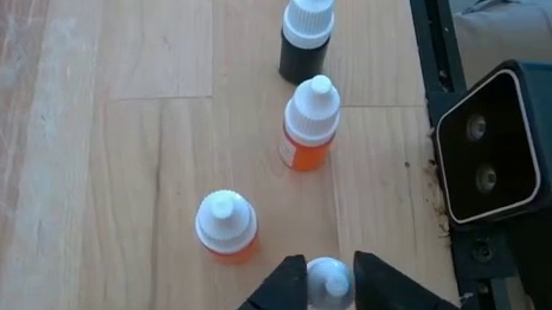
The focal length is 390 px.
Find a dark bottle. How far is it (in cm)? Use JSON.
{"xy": [307, 17], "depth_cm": 12.7}
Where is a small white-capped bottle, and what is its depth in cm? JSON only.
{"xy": [328, 273], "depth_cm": 10.0}
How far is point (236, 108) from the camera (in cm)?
15.9
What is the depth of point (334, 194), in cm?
15.3
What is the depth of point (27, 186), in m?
0.141
